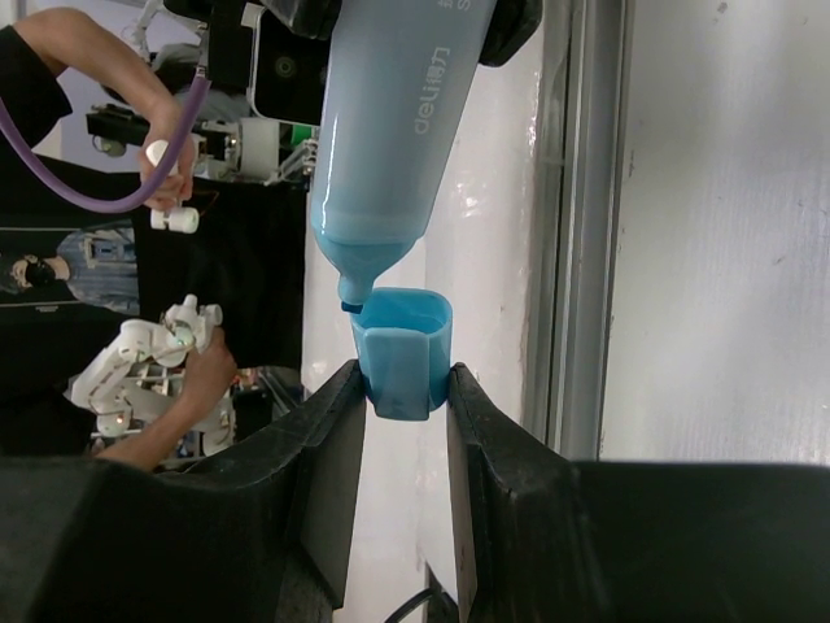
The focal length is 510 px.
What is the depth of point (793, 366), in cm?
17.6
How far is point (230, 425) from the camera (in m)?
1.002
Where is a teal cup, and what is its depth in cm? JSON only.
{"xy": [402, 330], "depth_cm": 11.5}
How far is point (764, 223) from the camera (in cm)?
18.5
